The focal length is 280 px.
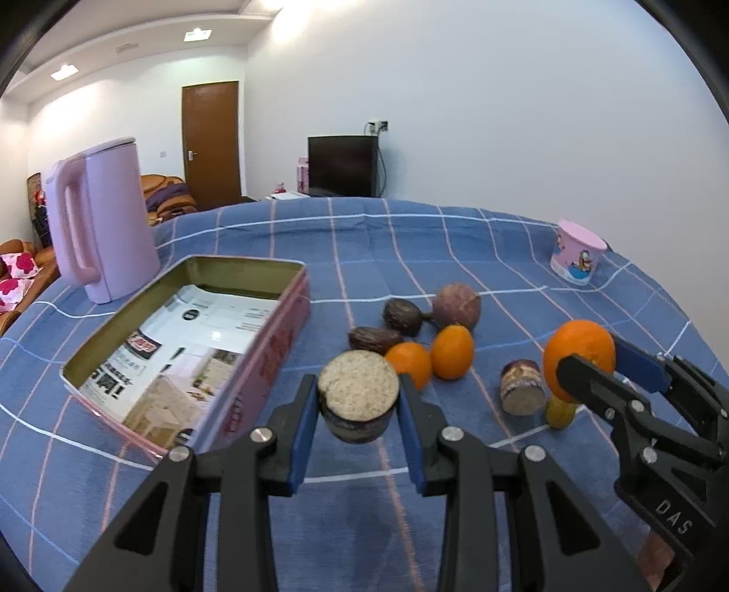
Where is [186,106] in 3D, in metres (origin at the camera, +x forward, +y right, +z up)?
(2.563, -2.399, 2.881)

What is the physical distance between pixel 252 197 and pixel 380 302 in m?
4.118

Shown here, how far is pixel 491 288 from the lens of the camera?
1.078ft

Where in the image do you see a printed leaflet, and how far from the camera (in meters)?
(182, 350), 0.209 meters

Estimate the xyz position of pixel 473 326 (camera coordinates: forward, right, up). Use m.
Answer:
(0.231, 0.103, -0.013)

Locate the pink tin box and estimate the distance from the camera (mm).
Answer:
(278, 350), 197 mm

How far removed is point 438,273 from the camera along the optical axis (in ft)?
1.164

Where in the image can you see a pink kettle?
[98, 218]

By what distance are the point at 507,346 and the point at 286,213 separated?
349 mm

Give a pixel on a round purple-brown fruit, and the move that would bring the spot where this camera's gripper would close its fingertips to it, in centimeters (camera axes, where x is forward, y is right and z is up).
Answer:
(457,305), offset (9.3, 8.4, 4.0)

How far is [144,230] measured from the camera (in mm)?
303

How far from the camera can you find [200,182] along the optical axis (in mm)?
3329

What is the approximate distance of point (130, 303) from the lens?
191 mm

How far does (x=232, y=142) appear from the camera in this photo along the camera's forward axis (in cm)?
334.0

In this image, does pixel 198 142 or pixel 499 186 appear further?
pixel 198 142

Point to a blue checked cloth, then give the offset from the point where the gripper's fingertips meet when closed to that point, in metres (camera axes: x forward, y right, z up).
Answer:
[410,254], offset (0.261, 0.078, 0.116)

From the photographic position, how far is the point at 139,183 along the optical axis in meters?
0.273

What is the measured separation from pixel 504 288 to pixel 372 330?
0.221 m

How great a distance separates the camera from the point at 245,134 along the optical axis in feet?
10.797

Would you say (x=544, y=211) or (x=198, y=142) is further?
(x=198, y=142)

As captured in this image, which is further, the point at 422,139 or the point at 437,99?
the point at 422,139

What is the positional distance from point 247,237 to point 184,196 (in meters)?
3.159
